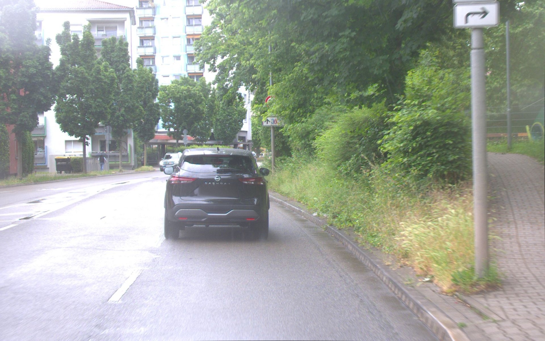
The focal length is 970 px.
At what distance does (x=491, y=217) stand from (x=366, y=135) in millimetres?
8525

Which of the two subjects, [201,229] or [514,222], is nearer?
[514,222]

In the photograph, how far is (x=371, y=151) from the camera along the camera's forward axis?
20887mm

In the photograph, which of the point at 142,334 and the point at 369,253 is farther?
the point at 369,253

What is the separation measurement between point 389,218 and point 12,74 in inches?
1356

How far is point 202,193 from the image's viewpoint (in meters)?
16.0

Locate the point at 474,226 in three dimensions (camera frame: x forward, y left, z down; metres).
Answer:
(11.37, -2.38, 0.69)

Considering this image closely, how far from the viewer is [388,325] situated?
28.2 ft

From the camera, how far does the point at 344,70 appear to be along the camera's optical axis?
1961 centimetres

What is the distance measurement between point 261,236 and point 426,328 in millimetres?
7477

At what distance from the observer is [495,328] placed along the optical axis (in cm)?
765

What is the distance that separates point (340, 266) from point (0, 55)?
35.8 m

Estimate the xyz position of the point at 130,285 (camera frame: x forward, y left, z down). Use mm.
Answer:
(11054, 1594, 1332)

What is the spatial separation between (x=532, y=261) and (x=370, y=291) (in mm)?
1825

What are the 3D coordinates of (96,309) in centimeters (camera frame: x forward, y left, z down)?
(927, 165, 135)

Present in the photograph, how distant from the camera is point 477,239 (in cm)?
1072

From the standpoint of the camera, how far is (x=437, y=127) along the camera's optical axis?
1428 cm

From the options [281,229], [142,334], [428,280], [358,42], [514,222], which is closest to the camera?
[142,334]

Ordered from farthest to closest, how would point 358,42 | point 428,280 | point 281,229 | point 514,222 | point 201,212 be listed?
1. point 281,229
2. point 358,42
3. point 201,212
4. point 514,222
5. point 428,280

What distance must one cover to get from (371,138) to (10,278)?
10.9m

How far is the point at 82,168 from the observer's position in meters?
76.3

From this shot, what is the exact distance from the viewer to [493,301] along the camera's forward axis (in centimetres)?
896

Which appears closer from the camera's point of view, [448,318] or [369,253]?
[448,318]
